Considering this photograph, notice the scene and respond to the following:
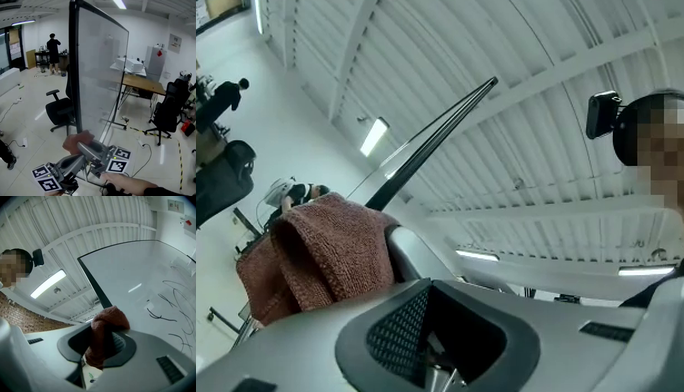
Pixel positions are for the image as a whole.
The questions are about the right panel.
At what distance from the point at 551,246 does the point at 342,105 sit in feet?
15.40

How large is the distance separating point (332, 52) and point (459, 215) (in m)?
3.63

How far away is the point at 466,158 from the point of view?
7.337 feet

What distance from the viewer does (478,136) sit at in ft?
6.12

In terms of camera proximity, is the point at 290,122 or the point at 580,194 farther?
the point at 290,122

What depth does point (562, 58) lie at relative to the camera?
2.891 ft

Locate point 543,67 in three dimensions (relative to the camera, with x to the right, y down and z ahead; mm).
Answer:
(824, -1003, 1009)

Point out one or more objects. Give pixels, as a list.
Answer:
- cloth (321,253)

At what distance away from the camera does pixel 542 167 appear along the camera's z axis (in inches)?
67.10

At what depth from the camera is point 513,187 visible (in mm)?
2171

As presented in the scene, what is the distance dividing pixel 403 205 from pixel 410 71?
280.7 cm

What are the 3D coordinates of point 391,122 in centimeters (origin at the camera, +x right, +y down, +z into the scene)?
(-77.4, -116.4, 247.9)

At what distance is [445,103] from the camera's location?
174.3 centimetres

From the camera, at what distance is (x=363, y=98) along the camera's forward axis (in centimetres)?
233.8

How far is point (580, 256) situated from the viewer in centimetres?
238.9

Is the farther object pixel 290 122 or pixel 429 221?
pixel 429 221

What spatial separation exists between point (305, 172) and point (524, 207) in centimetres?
390.6
